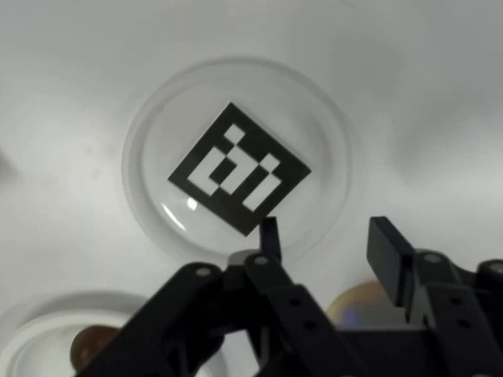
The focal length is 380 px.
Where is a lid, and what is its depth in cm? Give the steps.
Position in the image: (238, 155)
Edge pixels: (123, 166), (350, 155)
Size in pixels = sqrt((350 - 123)^2 + (166 - 155)^2) = 227 px
Physical size ≈ 12.4 cm
Distance = focal length * physical size / size in pixels = 380 * 12.4 / 227 = 20.8 cm
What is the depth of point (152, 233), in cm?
23.0
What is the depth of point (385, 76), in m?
0.187
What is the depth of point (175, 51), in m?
0.185
